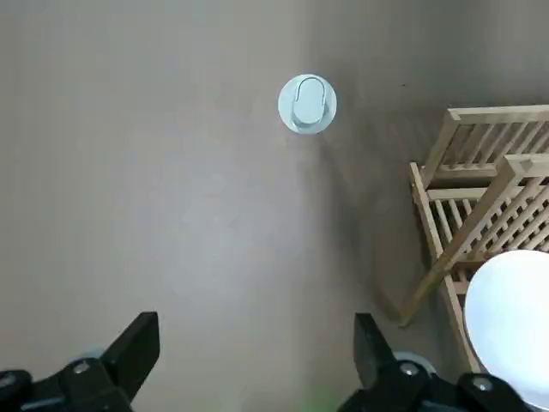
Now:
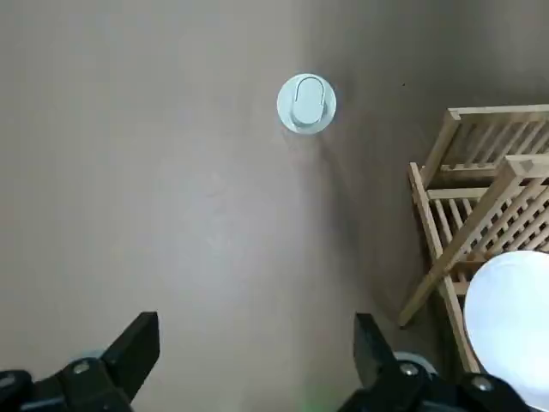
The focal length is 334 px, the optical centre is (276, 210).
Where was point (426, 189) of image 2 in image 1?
[426, 189]
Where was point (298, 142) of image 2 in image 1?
[299, 142]
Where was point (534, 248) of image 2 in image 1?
[534, 247]
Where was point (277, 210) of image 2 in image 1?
[278, 210]
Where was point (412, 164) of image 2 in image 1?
[412, 164]
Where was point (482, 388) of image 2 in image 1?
on the gripper
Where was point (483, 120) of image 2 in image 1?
[482, 120]
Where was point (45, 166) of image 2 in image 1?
[47, 166]
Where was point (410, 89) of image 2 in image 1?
[410, 90]
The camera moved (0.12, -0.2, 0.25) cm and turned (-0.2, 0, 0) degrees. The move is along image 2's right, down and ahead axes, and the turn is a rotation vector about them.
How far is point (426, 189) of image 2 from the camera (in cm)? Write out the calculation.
Same point in image 1: (426, 189)
Lens distortion: small
Without the rotation = (426, 189) rotated by (0.2, 0, 0) degrees = (426, 188)
Disparity in y = 188 − 189 = -1 px, too small to triangulate
Estimated depth ≈ 55.4 cm
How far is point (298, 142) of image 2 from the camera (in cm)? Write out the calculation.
Same point in image 1: (299, 142)
Lens distortion: small
Without the rotation = (299, 142) rotated by (0.2, 0, 0) degrees = (299, 141)
Disparity in x = 299 − 298 = 1 px, too small to triangulate
Estimated depth ≈ 55.9 cm
